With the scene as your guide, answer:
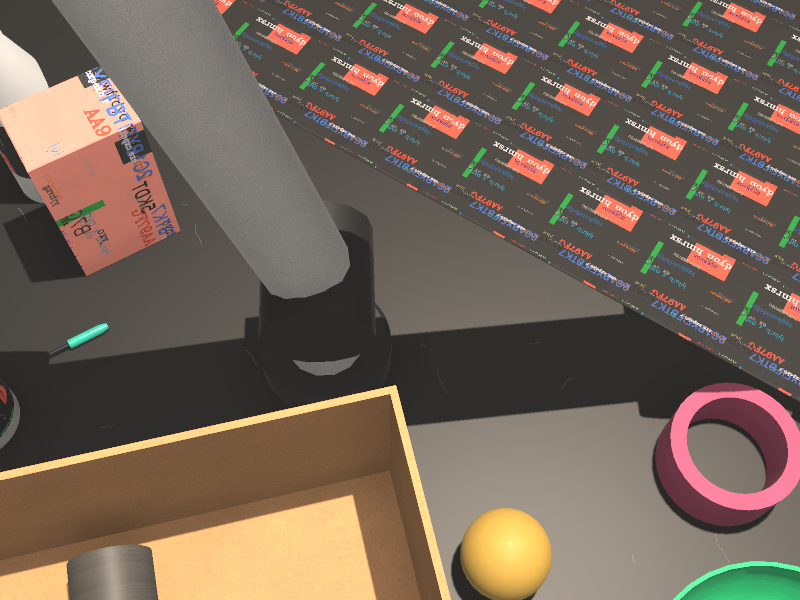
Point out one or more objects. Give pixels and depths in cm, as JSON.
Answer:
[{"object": "box", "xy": [92, 168], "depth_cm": 76.4}]

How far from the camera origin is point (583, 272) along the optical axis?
1735 mm

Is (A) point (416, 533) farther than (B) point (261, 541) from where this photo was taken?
No

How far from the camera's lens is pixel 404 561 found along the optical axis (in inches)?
30.15

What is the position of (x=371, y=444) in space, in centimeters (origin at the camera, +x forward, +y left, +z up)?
(72.9, 2.1, -10.4)

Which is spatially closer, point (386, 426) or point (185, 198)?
point (386, 426)

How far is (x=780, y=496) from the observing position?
74.6 centimetres

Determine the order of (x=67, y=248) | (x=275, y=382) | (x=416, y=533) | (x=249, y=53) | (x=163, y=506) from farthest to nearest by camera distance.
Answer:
(x=249, y=53)
(x=67, y=248)
(x=275, y=382)
(x=163, y=506)
(x=416, y=533)

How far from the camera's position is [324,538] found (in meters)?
0.773

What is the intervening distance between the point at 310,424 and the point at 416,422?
17.3cm

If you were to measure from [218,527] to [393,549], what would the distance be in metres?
0.135

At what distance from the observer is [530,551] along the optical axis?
2.330 ft

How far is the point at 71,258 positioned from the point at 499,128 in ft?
3.698

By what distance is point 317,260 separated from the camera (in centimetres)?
64.8

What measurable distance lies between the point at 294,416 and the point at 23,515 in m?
0.206

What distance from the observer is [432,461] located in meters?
0.804

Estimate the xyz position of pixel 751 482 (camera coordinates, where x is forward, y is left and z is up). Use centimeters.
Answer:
(79.9, -27.8, -14.4)

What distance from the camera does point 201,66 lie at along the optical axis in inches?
18.74
